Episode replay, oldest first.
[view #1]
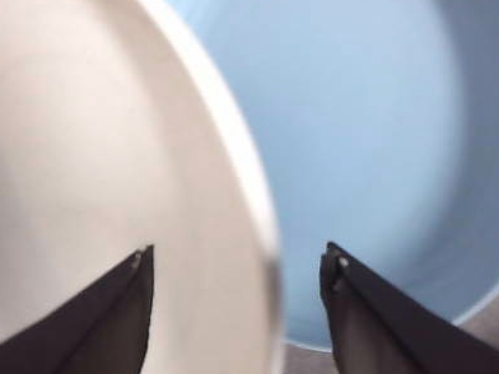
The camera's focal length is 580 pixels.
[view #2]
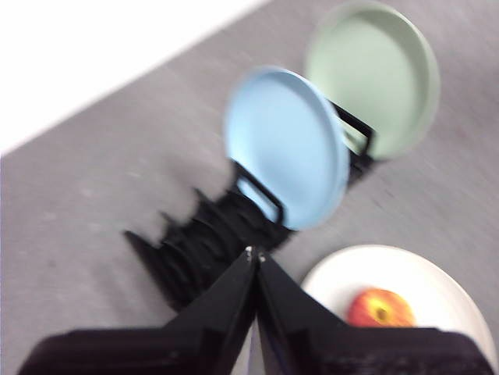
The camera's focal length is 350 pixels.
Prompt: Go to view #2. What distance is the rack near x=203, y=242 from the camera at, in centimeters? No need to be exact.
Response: 49

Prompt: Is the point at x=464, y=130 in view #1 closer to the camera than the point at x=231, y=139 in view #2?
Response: Yep

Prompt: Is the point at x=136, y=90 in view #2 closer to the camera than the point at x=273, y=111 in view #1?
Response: Nope

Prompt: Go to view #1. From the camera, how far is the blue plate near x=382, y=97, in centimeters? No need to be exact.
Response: 25

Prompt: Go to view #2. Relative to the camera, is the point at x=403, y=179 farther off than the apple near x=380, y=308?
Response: Yep

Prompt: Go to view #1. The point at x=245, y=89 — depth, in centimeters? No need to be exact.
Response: 28

